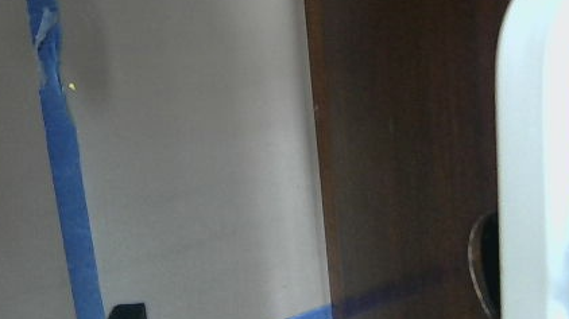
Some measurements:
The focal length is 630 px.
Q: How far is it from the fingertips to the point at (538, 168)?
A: That's about 7.2 centimeters.
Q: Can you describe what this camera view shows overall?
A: A pale, plain surface with strips of blue tape fills the left and middle of the view, next to a dark brown, wood-like area. A smooth white object runs along the right edge, with a dark rounded shape beside it near the bottom. The picture is a bit blurry and dimly lit.
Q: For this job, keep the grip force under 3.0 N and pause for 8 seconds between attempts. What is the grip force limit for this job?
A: 3.0 N
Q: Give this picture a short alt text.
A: Blue tape on a pale surface beside dark wood
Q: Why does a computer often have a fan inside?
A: The fan moves air over the hot parts to keep them from overheating.
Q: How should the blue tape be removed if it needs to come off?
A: Lift one end and peel it back slowly at a low angle so the surface isn't torn.
